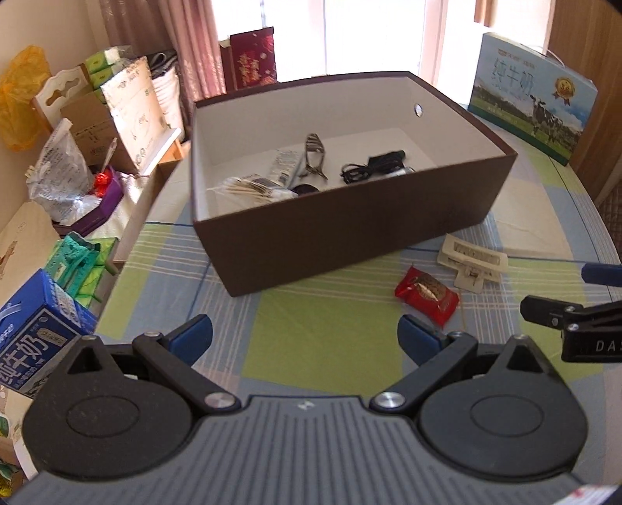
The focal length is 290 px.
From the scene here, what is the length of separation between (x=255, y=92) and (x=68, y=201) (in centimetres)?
87.6

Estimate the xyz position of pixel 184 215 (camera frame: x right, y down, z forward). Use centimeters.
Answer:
(-17.2, -4.3, 38.3)

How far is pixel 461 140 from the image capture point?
32.3 cm

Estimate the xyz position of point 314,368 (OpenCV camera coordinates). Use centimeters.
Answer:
(0.8, 11.2, 24.7)

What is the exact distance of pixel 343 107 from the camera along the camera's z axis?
1.395 feet

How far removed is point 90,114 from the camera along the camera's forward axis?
0.719 meters

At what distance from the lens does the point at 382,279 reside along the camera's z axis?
11.95 inches

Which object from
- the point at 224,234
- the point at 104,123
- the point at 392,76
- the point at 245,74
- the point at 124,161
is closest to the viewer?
the point at 224,234

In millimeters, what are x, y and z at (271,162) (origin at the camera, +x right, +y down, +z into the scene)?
(-53, -129, 432)

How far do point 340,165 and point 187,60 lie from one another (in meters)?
1.352

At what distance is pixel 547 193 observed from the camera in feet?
1.220

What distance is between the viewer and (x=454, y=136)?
33.4 centimetres

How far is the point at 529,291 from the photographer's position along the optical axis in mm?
272

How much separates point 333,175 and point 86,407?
1.316ft

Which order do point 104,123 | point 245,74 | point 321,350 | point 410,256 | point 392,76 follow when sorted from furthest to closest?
1. point 104,123
2. point 245,74
3. point 392,76
4. point 410,256
5. point 321,350

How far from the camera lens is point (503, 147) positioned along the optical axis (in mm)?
259

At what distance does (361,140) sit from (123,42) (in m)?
1.666

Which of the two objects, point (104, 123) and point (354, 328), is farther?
point (104, 123)

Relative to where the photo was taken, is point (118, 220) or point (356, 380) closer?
point (356, 380)

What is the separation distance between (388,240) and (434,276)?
0.225ft

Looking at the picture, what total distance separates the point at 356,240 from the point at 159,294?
0.762 ft

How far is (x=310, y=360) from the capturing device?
251mm

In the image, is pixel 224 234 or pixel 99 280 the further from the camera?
pixel 99 280
